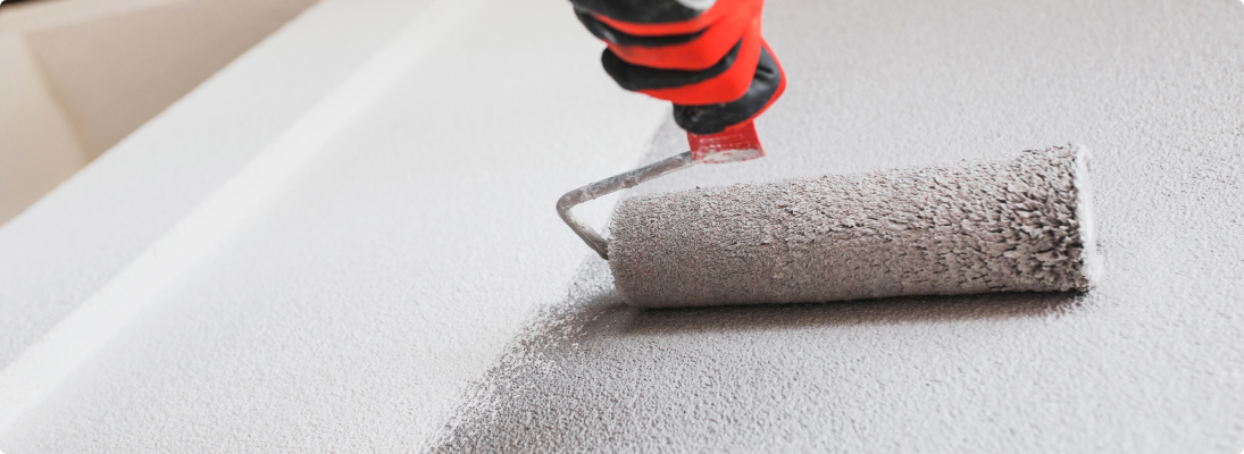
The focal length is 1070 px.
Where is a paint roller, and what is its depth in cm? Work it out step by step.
Location: (852, 232)
Edge pixels: (587, 243), (1091, 220)
Apparent size = sqrt((1091 - 587)**2 + (243 - 220)**2) = 505 px
True size ~ 24.0 cm
Distance from the camera = focal length * true size / apparent size = 1070 * 24.0 / 505 = 50.9 cm
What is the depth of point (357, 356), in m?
0.60
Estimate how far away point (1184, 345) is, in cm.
45.6
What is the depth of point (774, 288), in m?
0.52
